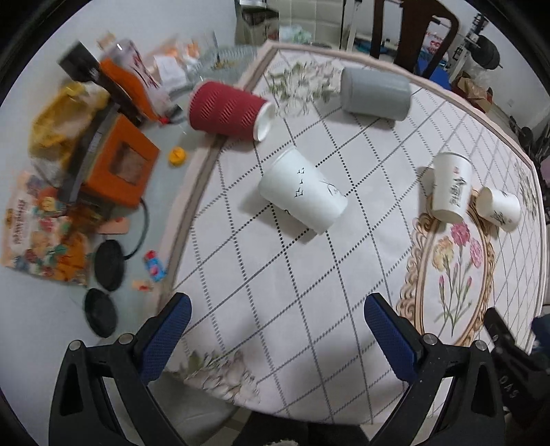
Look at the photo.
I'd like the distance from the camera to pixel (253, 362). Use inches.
About 9.3 inches.

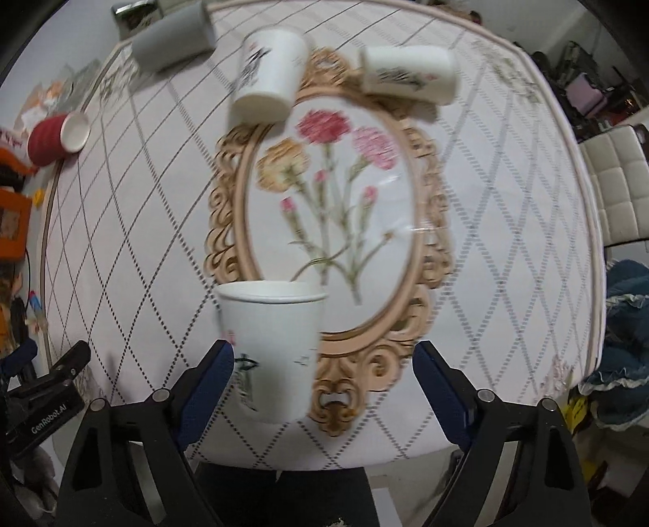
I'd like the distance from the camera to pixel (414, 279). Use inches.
About 8.0 inches.

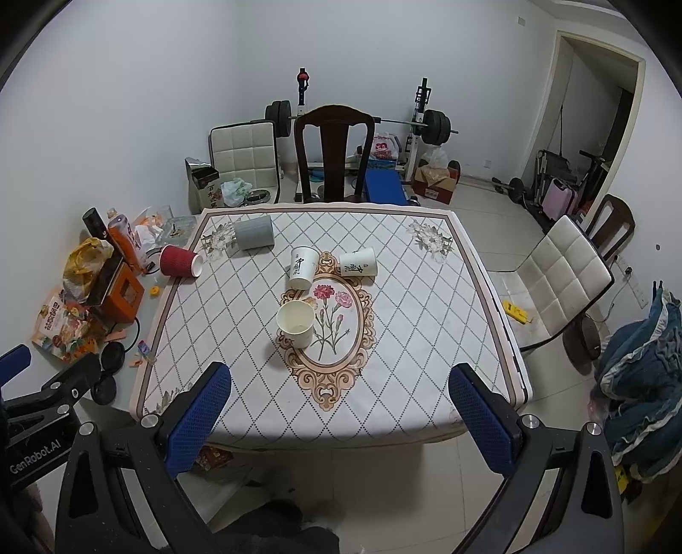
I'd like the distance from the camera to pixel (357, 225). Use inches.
About 31.7 inches.

